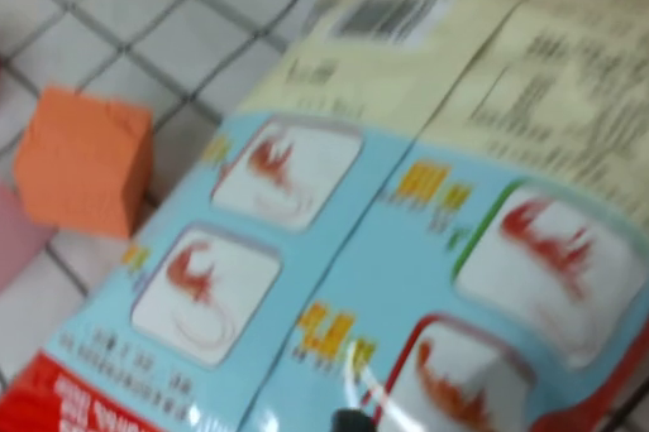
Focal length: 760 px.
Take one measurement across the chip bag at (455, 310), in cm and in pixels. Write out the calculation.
Real size ≈ 12.3 cm
Edges: (222, 124), (596, 423)
Size in pixels = sqrt((596 - 222)^2 + (423 - 124)^2) = 479 px
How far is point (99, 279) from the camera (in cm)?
26.6
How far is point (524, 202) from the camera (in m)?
0.160
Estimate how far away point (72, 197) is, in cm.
25.4
